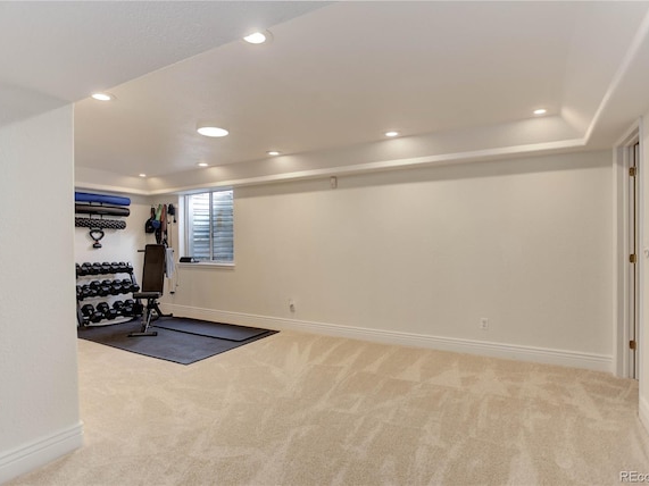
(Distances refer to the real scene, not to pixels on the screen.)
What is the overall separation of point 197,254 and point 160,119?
354 cm

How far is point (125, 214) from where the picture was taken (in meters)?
6.35

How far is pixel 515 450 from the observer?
2180 mm

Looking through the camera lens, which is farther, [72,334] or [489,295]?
[489,295]

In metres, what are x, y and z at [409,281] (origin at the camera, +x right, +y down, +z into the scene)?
(1.00, 0.45, 4.37)

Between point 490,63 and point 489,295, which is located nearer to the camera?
point 490,63

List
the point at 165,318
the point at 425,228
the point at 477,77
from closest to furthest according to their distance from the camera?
the point at 477,77 → the point at 425,228 → the point at 165,318

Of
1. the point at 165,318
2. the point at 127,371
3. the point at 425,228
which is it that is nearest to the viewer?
the point at 127,371

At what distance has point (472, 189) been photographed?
401 centimetres

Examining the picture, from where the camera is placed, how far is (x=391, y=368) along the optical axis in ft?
11.8

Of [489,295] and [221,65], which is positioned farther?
[489,295]

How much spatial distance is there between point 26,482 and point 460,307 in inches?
148

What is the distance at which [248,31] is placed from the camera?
1544mm

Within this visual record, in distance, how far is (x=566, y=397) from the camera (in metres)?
2.86

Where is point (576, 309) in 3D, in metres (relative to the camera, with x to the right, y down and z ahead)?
(2.45, 0.64, 3.57)

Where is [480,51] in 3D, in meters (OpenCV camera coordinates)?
(0.94, -1.16, 2.24)

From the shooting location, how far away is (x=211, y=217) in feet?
21.1

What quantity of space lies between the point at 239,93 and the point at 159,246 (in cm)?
371

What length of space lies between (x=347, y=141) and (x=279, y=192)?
4.76 feet

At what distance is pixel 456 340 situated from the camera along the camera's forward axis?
162 inches

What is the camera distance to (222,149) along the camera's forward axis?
462 cm

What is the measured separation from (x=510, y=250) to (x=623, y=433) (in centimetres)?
189

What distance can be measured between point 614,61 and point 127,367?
4531 millimetres
